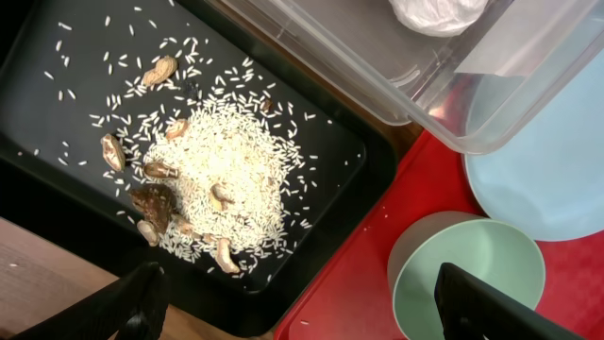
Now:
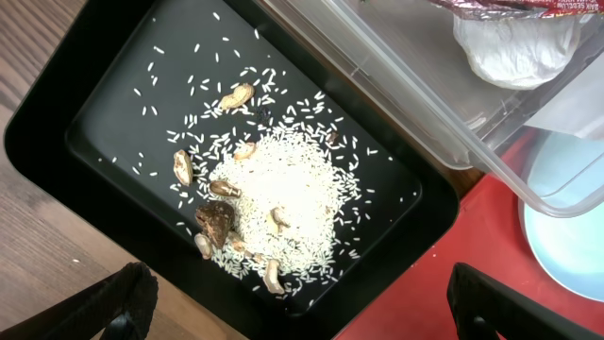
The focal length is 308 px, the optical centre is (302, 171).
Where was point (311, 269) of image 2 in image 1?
[264, 244]
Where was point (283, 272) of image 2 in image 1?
[236, 250]
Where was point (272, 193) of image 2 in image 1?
[211, 169]
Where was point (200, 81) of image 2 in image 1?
[117, 58]
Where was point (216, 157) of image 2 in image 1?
[147, 138]
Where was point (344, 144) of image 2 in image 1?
[280, 112]
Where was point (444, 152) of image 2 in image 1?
[383, 109]
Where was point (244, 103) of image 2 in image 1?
[169, 77]
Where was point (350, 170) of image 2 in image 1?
[290, 138]
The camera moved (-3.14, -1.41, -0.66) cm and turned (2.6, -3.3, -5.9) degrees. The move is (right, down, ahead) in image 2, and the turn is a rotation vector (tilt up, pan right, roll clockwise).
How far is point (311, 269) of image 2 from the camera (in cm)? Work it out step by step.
Same point in image 1: (264, 244)
Lens distortion: small
Without the rotation = (264, 244) rotated by (-2.6, 3.3, 5.9) degrees = (273, 255)
Parallax in x = 273 − 311 = -38 px
Pixels from centre = 273 − 302 = -29 px
Depth = (focal length × move right − pixels from centre × move ahead) / parallax = (308 × (-3.14) − (-29) × (-0.66)) / (-38) = (-967.12 − 19.14) / (-38) = -986.26 / (-38) = 26.0 cm
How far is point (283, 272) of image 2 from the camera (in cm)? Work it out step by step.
Same point in image 1: (236, 250)
Lens distortion: small
Without the rotation = (236, 250) rotated by (-2.6, 3.3, 5.9) degrees = (245, 258)
Parallax in x = 245 − 283 = -38 px
Pixels from centre = 245 − 302 = -57 px
Depth = (focal length × move right − pixels from centre × move ahead) / parallax = (308 × (-3.14) − (-57) × (-0.66)) / (-38) = (-967.12 − 37.62) / (-38) = -1004.74 / (-38) = 26.4 cm
